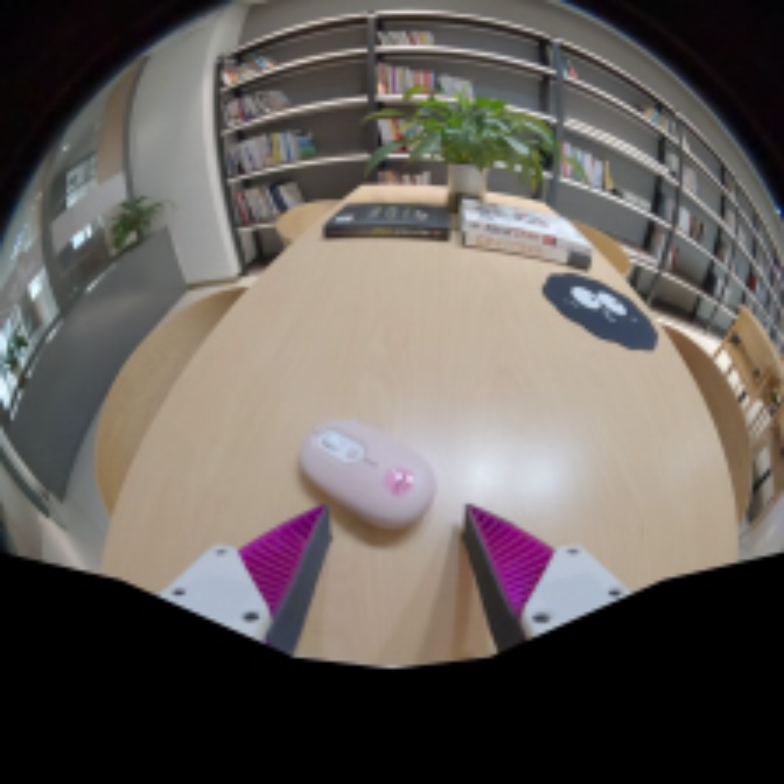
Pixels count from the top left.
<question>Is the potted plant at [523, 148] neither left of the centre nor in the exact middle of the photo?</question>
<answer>yes</answer>
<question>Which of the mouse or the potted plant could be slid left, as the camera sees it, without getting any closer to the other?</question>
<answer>the mouse</answer>
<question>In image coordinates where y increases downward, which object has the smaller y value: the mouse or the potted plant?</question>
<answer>the potted plant</answer>
